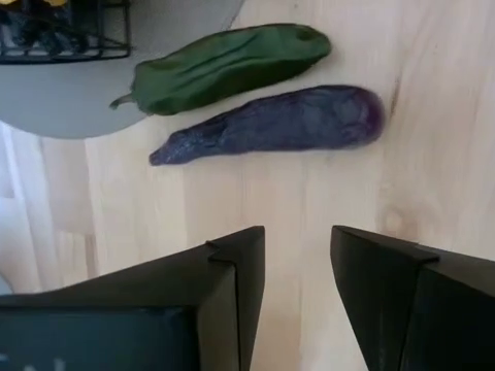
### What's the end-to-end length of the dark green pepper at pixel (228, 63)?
Around 12.1 cm, longest side.

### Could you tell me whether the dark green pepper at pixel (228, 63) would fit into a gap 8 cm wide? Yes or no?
yes

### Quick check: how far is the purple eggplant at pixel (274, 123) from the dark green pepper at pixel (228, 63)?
That's roughly 4.3 cm.

